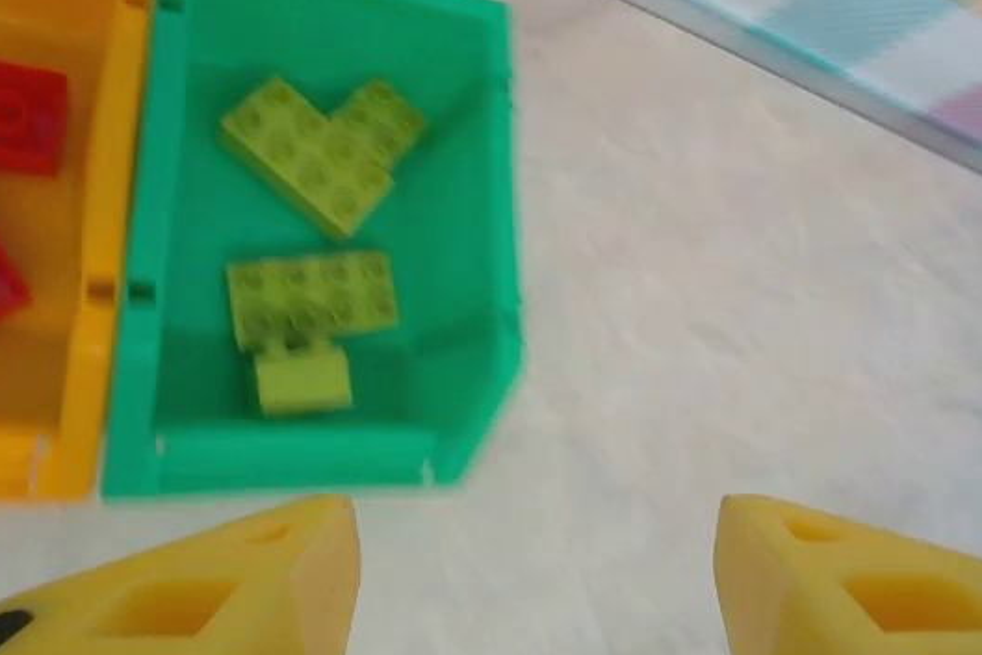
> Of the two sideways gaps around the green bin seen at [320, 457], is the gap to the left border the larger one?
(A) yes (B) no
(B) no
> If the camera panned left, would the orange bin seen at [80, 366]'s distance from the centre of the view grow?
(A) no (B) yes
(A) no
